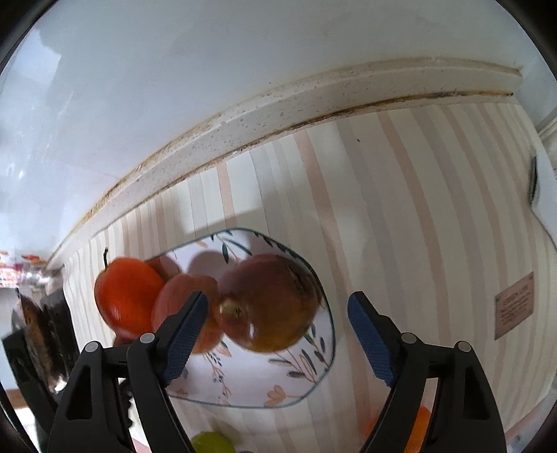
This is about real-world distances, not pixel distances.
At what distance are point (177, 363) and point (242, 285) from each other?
0.057 metres

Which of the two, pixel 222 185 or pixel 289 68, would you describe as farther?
pixel 222 185

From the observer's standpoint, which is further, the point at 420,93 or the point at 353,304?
the point at 420,93

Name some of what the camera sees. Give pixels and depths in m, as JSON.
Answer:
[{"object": "dark red apple", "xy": [270, 303], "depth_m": 0.113}]

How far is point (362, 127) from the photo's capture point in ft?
0.549

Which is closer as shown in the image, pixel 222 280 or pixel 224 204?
pixel 222 280

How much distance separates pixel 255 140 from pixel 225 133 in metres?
0.033

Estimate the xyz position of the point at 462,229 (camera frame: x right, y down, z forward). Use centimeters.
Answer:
(15.9, -0.7, 13.3)

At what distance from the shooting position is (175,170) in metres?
0.208

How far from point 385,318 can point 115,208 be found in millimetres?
316

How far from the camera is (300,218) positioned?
17.8 cm

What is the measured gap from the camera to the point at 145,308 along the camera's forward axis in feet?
0.505

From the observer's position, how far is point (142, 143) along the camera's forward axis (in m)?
0.162

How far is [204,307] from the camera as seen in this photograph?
0.355 ft

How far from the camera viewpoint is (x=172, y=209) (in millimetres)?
224

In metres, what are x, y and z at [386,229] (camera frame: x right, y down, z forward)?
(0.088, -0.006, 0.156)

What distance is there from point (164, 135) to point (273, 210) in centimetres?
12.7

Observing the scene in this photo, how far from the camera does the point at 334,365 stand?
0.157m
